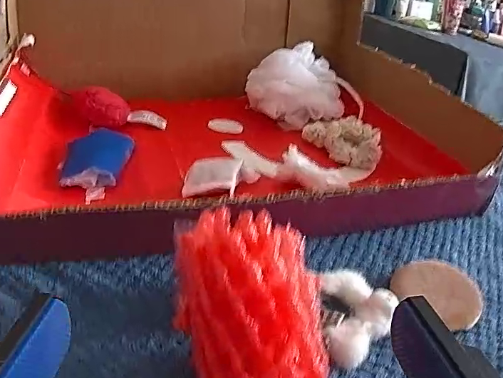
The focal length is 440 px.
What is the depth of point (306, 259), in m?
0.238
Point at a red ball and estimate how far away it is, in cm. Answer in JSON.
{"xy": [99, 104], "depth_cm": 35.9}
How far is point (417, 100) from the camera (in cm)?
35.1
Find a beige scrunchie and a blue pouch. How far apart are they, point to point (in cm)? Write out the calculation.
Beige scrunchie: at (342, 142), depth ≈ 34.6 cm
Blue pouch: at (95, 167), depth ≈ 27.6 cm
Difference across the image ≈ 17.9 cm
Depth difference = 34.6 - 27.6 = 7.0 cm
Total distance = √(difference across the image² + depth difference²) = √(17.9² + 7.0²) = 19.2 cm
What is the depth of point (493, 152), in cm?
27.1
